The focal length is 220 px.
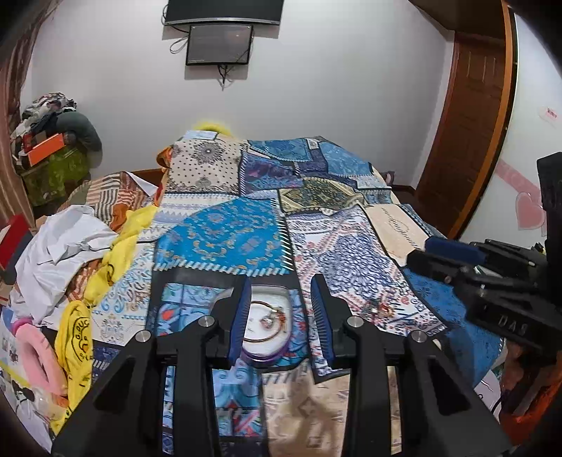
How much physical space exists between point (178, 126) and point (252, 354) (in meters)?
1.503

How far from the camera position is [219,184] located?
1.934ft

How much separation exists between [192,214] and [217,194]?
0.209 meters

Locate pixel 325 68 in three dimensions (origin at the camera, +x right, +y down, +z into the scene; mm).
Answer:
(315, -1134, 1218)

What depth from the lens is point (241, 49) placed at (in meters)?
0.974

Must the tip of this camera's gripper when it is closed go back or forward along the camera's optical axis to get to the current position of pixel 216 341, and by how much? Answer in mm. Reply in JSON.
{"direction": "back", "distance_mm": 60}

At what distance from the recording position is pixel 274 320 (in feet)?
0.760

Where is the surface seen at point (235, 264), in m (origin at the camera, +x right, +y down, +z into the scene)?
(-0.071, 0.058, 0.324)

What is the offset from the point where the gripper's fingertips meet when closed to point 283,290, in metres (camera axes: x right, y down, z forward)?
(0.003, 0.045, 0.130)

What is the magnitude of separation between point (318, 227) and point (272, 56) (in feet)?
4.363

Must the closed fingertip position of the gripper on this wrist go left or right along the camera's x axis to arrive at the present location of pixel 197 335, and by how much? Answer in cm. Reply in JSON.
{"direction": "left", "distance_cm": 3.1}

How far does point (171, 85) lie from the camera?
3.463 feet

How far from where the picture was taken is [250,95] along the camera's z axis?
4.125ft

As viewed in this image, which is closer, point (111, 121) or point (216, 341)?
point (216, 341)

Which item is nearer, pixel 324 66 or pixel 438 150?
pixel 324 66

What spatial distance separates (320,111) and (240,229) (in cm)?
141.0

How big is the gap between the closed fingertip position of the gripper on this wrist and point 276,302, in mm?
134

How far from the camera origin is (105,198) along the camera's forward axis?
0.715 m

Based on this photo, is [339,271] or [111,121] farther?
[111,121]

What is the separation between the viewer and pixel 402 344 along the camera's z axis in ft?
0.206

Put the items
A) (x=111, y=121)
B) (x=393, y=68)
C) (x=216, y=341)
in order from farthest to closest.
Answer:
(x=393, y=68) → (x=111, y=121) → (x=216, y=341)

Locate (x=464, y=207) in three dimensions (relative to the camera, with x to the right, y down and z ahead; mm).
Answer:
(1143, -117, 984)

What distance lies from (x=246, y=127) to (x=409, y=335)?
1.557 meters

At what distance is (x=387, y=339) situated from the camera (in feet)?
0.220

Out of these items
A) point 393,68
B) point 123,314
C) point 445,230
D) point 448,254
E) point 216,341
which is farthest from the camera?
point 445,230

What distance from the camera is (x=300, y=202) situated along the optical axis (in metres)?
0.528

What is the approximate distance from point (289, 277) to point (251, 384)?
0.559 ft
